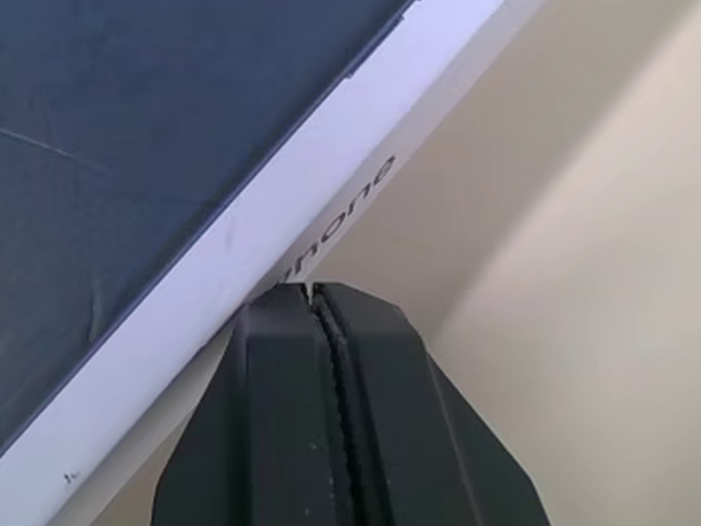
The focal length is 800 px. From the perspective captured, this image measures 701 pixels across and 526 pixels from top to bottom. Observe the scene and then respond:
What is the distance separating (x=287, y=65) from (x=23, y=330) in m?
0.044

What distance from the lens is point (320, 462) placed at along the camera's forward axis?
64 mm

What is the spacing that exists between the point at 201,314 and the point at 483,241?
0.060 metres

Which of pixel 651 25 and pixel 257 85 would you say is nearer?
pixel 257 85

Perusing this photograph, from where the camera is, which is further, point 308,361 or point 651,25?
point 651,25

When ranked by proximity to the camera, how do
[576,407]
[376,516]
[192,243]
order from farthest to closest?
[576,407]
[192,243]
[376,516]

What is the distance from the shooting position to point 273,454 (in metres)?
0.064

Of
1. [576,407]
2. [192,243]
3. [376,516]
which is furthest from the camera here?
[576,407]

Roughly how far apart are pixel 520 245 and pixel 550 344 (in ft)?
0.053

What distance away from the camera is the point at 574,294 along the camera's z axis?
0.130 metres

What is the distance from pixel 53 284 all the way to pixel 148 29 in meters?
0.034

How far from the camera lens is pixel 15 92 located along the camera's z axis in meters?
0.092

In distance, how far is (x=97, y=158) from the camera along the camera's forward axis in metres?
0.090

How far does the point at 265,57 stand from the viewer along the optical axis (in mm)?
96

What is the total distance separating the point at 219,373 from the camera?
0.077 meters

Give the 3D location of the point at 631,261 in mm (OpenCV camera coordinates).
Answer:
(44, 0, 132)

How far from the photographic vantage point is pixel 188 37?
0.096m

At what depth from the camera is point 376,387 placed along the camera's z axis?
70 millimetres

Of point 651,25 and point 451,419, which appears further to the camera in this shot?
point 651,25

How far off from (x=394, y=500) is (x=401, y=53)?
5.3 centimetres

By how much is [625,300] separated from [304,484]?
83 mm

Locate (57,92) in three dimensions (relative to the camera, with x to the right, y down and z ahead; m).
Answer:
(-0.035, -0.021, 0.092)

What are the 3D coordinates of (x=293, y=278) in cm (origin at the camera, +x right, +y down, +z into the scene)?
(-0.7, 0.2, 9.9)
